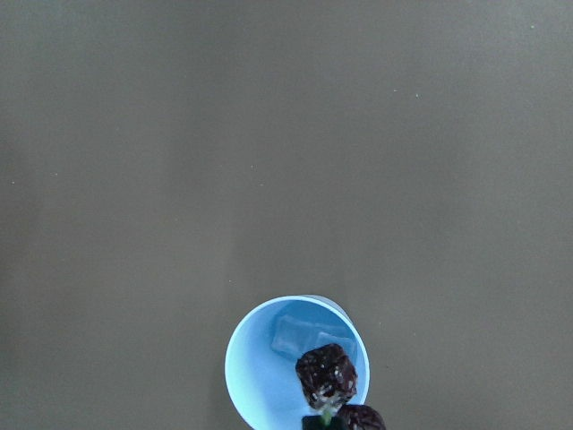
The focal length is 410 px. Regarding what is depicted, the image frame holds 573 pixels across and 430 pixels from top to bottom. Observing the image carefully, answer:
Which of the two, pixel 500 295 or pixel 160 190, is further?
pixel 160 190

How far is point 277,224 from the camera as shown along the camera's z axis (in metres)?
0.306

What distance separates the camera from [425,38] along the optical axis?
0.294 metres

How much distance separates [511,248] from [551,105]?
10.0cm

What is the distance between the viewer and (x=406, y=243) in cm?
28.8

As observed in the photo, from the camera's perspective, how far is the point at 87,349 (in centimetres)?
32.8

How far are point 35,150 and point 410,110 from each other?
0.304 m

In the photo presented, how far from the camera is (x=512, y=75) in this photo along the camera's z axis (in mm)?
281

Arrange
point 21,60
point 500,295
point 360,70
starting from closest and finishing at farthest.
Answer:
point 500,295 → point 360,70 → point 21,60

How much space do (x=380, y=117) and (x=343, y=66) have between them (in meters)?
0.047

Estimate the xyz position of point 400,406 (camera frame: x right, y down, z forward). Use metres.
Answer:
(0.077, 0.132, 0.283)

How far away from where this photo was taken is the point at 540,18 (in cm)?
28.0

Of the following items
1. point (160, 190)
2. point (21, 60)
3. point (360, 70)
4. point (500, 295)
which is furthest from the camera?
point (21, 60)

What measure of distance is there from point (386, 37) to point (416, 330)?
208 mm

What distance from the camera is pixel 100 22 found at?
0.342 meters

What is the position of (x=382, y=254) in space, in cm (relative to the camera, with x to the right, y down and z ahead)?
(6.7, 2.9, 29.1)

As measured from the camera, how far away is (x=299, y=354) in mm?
285

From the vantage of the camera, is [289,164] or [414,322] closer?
[414,322]

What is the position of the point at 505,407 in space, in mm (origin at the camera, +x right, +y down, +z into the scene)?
(143, 127, 271)

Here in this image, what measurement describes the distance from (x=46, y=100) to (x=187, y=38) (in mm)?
133

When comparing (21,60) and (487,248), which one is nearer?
(487,248)

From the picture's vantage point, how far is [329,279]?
0.973 feet

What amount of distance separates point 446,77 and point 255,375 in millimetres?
236
